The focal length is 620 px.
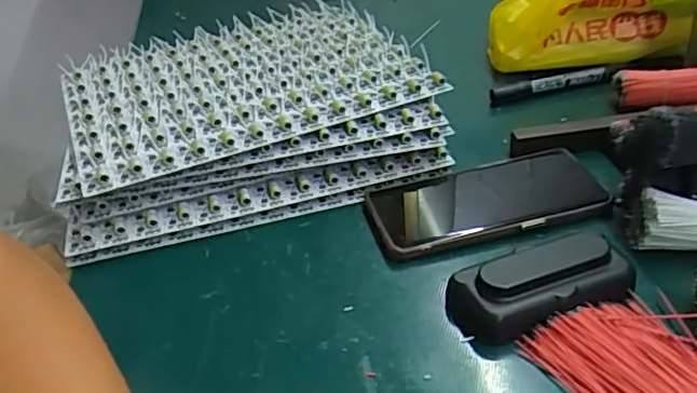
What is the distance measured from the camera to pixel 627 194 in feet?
1.414

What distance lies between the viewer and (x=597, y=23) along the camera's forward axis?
57.5 cm

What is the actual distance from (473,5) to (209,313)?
78.1 centimetres

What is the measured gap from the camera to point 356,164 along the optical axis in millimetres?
473

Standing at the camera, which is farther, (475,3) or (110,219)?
(475,3)

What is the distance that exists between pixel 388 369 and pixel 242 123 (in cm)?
22.9

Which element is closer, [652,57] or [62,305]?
[62,305]

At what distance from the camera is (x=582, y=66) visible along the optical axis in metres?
0.574

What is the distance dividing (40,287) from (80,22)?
1077mm

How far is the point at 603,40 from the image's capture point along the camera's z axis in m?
0.577

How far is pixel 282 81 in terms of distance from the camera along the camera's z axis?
1.752ft

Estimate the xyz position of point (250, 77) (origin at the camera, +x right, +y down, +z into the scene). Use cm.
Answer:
(-8.6, -10.5, 54.7)

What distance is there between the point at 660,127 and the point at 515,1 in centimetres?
27.3

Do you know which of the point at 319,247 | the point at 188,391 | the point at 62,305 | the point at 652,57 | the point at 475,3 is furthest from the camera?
the point at 475,3

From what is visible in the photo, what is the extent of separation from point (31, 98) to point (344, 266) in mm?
1228

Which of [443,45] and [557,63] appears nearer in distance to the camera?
[557,63]

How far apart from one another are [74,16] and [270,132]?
0.948m

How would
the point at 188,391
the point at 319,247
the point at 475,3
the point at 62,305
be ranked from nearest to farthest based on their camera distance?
the point at 62,305 → the point at 188,391 → the point at 319,247 → the point at 475,3

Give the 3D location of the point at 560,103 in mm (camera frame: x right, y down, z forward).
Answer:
(195, -86, 571)

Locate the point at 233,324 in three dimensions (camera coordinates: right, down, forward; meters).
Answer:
(-0.070, 0.077, 0.377)

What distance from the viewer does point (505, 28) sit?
0.593m

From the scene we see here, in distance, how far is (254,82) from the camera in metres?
0.537

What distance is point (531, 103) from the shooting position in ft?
1.877
